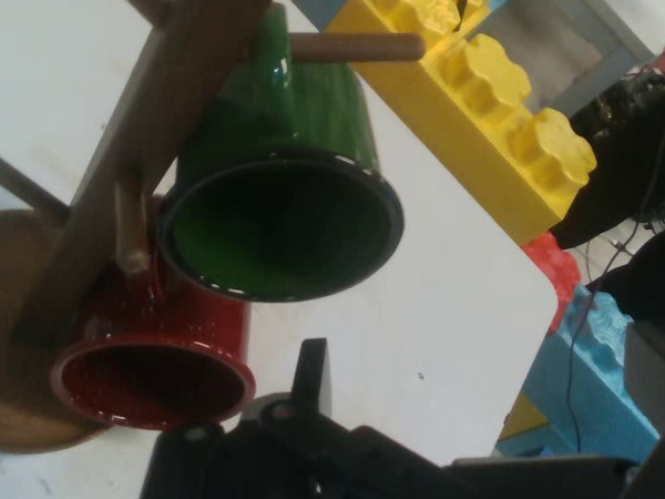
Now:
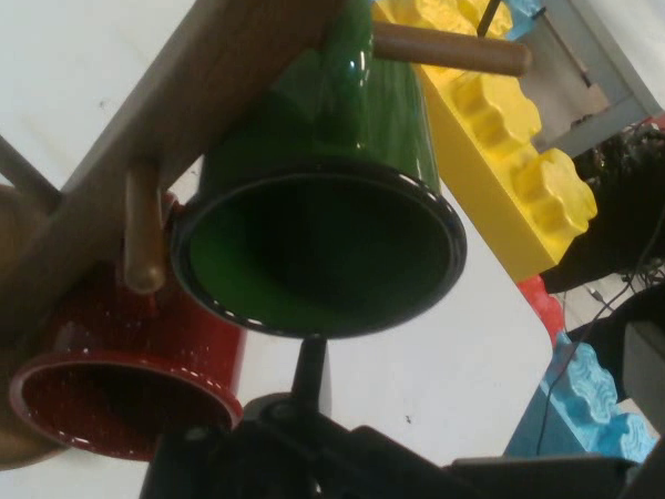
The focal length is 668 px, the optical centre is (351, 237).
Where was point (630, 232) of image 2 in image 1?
[632, 179]
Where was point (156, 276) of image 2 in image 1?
[142, 258]
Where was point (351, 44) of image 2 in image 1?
[273, 55]
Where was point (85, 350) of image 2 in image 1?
[108, 336]
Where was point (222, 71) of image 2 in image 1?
[175, 90]
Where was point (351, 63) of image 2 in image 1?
[276, 70]
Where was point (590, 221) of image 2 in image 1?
[590, 173]
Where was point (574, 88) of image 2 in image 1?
[574, 43]
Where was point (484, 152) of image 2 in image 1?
[478, 121]
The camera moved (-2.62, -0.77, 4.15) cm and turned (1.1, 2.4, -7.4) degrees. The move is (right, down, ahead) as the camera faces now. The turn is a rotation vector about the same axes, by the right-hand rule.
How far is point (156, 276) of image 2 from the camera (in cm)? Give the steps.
In image 1: (142, 258)
Lens distortion: small
With the camera's turn undone = (142, 258) rotated by (-1.1, -2.4, 7.4) degrees = (109, 242)
Shift in x = 109 - 156 = -47 px
Pixels from centre = 109 - 351 = -242 px
Depth = (focal length * move right - pixels from centre * move ahead) / shift = (668 * (-2.62) - (-242) * 4.15) / (-47) = (-1750.16 - (-1004.3)) / (-47) = -745.86 / (-47) = 15.9 cm
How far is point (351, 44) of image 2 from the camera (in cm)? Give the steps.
In image 1: (273, 55)
Lens distortion: small
With the camera's turn undone = (273, 55) rotated by (-1.1, -2.4, 7.4) degrees = (268, 57)
Shift in x = 268 - 351 = -83 px
Pixels from centre = 268 - 351 = -83 px
Depth = (focal length * move right - pixels from centre * move ahead) / shift = (668 * (-2.62) - (-83) * 4.15) / (-83) = (-1750.16 - (-344.45)) / (-83) = -1405.71 / (-83) = 16.9 cm
